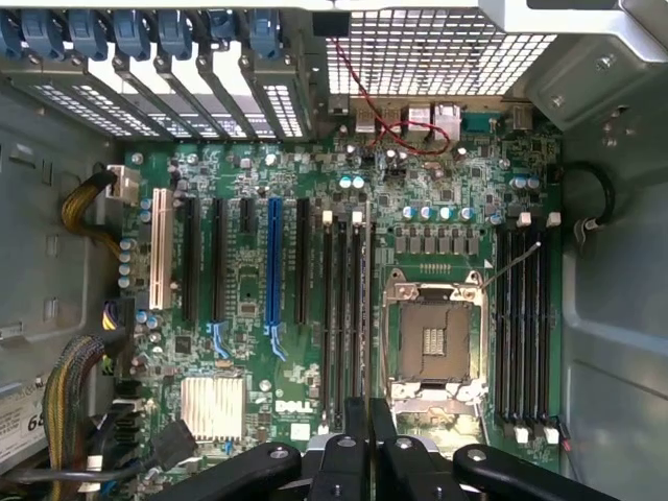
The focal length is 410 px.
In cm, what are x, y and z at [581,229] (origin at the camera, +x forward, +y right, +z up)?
(27.3, 16.7, 1.8)

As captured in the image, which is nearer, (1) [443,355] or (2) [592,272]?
(2) [592,272]

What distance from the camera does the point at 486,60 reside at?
21.7cm

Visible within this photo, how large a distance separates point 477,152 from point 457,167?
0.060 ft

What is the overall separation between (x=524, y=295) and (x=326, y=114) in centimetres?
19.2

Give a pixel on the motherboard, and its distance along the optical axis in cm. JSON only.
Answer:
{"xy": [251, 304], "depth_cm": 30.2}

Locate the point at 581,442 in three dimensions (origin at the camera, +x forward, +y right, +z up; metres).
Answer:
(0.269, 0.164, -0.123)

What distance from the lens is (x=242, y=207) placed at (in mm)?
294

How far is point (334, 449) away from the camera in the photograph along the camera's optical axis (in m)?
0.098

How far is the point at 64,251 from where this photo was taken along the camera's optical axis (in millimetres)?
255

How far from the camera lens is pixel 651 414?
0.208 meters

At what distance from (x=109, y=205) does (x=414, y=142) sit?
228 mm

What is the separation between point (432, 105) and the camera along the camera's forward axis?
0.901ft

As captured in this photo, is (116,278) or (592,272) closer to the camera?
(592,272)

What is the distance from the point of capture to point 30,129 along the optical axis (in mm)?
225

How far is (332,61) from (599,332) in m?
0.230

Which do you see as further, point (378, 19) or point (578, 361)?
point (578, 361)

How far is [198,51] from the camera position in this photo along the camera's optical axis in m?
0.195
